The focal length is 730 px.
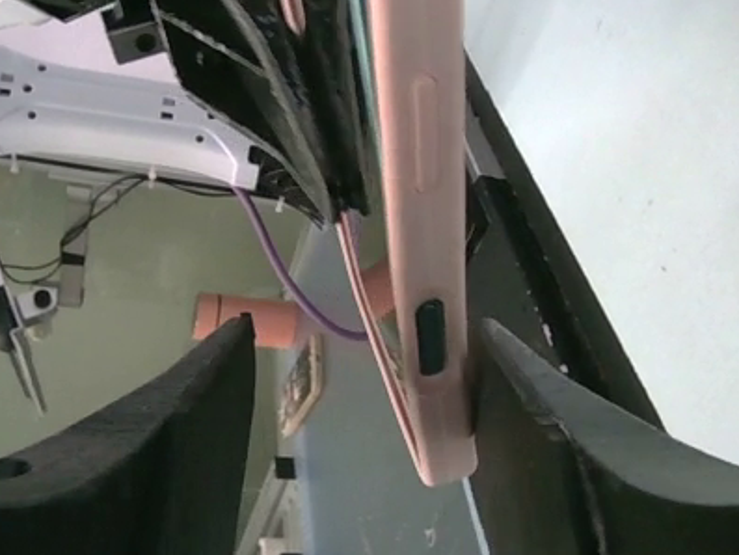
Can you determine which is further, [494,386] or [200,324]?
[200,324]

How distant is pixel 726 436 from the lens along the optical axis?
0.282 m

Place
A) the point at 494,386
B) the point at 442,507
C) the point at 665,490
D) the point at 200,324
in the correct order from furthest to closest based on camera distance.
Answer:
the point at 200,324 > the point at 442,507 > the point at 494,386 > the point at 665,490

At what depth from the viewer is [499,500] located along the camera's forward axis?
110 millimetres

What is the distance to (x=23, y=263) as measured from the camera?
956 mm

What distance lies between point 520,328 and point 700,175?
155 mm

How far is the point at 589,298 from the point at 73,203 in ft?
2.354

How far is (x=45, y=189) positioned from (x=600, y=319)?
2.404ft

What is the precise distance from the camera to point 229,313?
980mm

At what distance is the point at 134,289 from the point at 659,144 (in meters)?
0.899

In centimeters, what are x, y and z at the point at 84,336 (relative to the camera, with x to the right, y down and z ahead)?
(-43.8, 9.0, 112.0)

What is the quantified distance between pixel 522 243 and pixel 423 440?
334 millimetres

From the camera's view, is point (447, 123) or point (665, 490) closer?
point (665, 490)

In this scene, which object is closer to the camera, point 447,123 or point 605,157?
point 447,123

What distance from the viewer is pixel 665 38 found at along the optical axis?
34.4cm

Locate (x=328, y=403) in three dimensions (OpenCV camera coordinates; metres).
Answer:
(-0.045, 0.137, 0.806)

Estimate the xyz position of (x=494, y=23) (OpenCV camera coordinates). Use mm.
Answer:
(93, -189, 533)

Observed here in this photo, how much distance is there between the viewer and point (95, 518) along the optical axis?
2.40 inches

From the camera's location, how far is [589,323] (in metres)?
0.383

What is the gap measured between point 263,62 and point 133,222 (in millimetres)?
906

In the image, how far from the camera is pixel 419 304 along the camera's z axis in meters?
0.116

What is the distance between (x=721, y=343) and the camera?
29.0 centimetres

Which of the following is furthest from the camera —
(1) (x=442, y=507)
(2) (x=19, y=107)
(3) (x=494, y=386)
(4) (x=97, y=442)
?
(1) (x=442, y=507)
